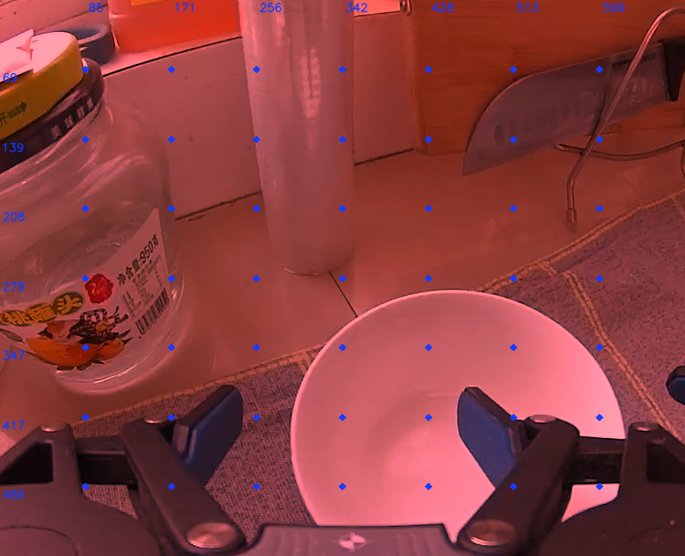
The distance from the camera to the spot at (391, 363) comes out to 18 cm.
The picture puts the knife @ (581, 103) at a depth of 25 cm.
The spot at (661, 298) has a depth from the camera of 24 cm.
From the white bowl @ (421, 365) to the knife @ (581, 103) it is 19 cm.
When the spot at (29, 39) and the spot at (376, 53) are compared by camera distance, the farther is the spot at (376, 53).
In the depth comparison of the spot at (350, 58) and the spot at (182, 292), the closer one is the spot at (350, 58).
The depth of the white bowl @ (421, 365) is 18 cm.
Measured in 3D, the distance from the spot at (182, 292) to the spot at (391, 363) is 12 cm.
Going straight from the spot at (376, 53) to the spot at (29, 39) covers 20 cm.
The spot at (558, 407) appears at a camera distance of 16 cm.
